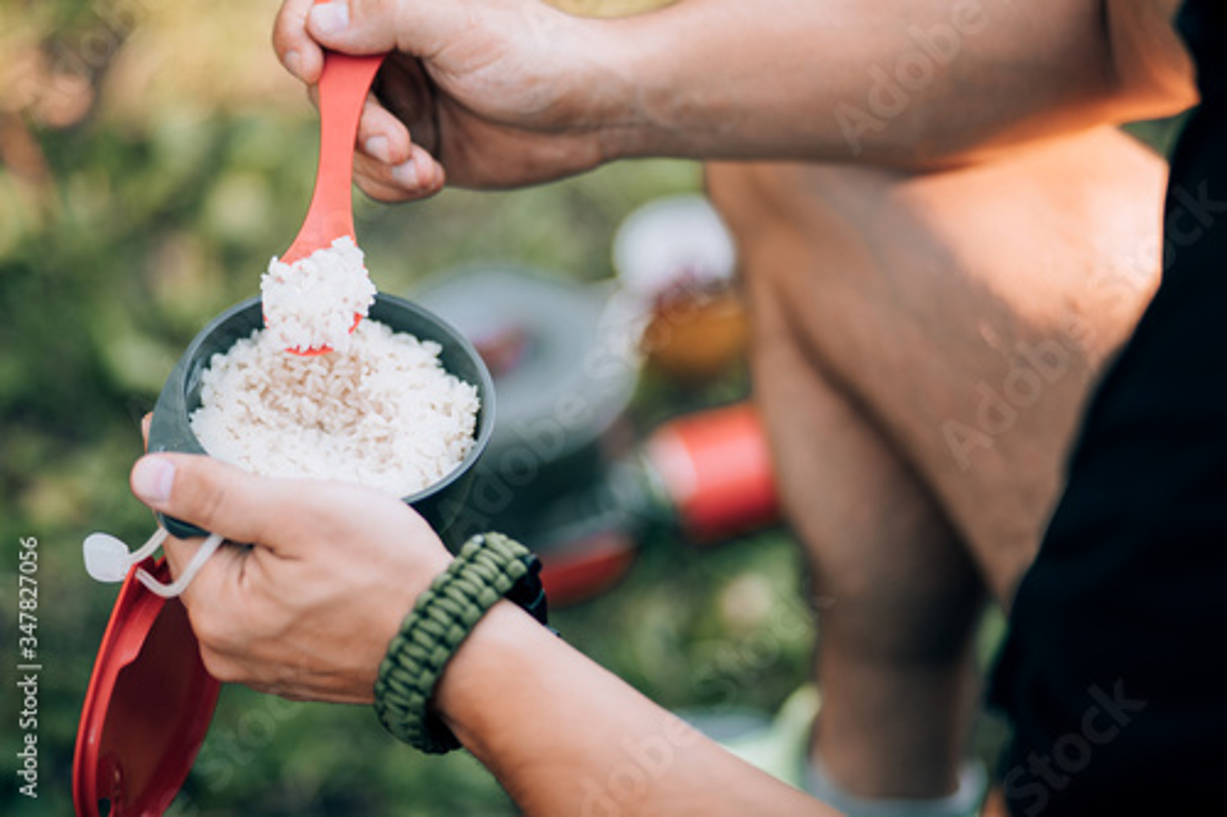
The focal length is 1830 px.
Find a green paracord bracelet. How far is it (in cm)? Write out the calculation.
Location: (442, 636)
Endpoints: (391, 732), (496, 533)
Size in pixels = √((496 − 391)² + (732 − 533)²) = 225 px
Real size ≈ 7.4 cm
Distance from the camera = focal length × real size ÷ size in pixels = 1830 × 7.4 ÷ 225 = 60.2 cm
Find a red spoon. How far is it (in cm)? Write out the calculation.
Location: (334, 160)
Endpoints: (305, 354), (349, 55)
Size in pixels = √((349 − 305)² + (354 − 55)²) = 302 px
Real size ≈ 11.7 cm
Distance from the camera = focal length × real size ÷ size in pixels = 1830 × 11.7 ÷ 302 = 70.9 cm
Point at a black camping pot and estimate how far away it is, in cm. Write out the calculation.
Location: (384, 312)
Endpoints: (163, 386), (492, 413)
Size in pixels = √((492 − 163)² + (413 − 386)²) = 330 px
Real size ≈ 11.6 cm
Distance from the camera = focal length × real size ÷ size in pixels = 1830 × 11.6 ÷ 330 = 64.3 cm
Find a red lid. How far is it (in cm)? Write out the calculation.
Location: (143, 705)
Endpoints: (123, 815), (163, 560)
Size in pixels = √((163 − 123)² + (815 − 560)²) = 258 px
Real size ≈ 9.3 cm
Distance from the camera = focal length × real size ÷ size in pixels = 1830 × 9.3 ÷ 258 = 66.0 cm
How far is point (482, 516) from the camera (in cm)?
95.0
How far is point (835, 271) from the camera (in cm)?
79.3
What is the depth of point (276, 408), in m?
0.649
